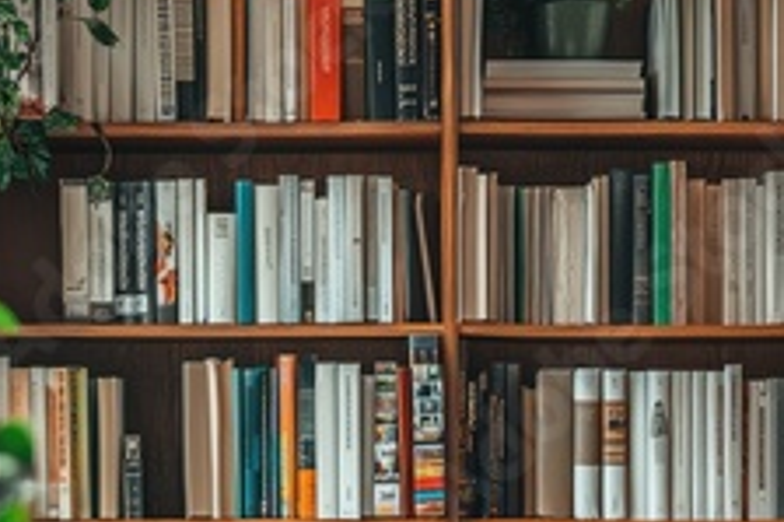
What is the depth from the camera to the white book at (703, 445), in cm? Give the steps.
Edge pixels: (703, 371), (702, 520)
Real span across the view ≈ 22.1 cm
Apparent span = √((703 − 702)² + (520 − 371)²) = 149 px
Focal length ≈ 2480 px
Distance = focal length × real span / apparent span = 2480 × 22.1 / 149 = 367.8 cm
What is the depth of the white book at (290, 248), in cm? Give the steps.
Edge pixels: (289, 174), (289, 323)
Real span across the view ≈ 22.1 cm
Apparent span = 323 − 174 = 149 px
Distance = focal length × real span / apparent span = 2480 × 22.1 / 149 = 367.8 cm
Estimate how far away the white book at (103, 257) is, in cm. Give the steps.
Edge pixels: (101, 177), (102, 320)
Real span across the view ≈ 21.2 cm
Apparent span = √((102 − 101)² + (320 − 177)²) = 143 px
Distance = focal length × real span / apparent span = 2480 × 21.2 / 143 = 367.7 cm
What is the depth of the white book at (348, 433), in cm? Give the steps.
Edge pixels: (350, 363), (350, 521)
Real span across the view ≈ 23.3 cm
Apparent span = 521 − 363 = 158 px
Distance = focal length × real span / apparent span = 2480 × 23.3 / 158 = 365.7 cm
